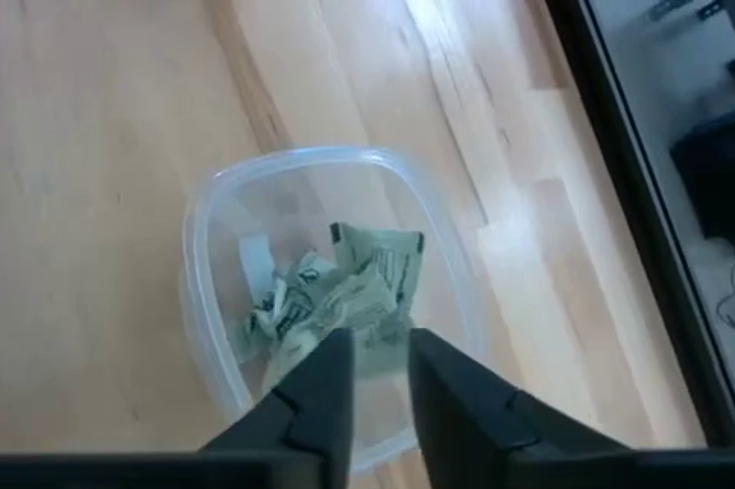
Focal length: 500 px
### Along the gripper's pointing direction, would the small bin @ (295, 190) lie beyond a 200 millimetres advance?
nope

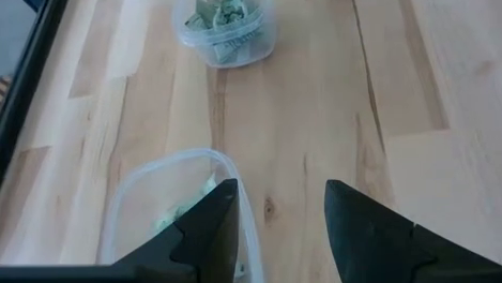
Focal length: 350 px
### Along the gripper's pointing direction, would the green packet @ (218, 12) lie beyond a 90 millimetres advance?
yep

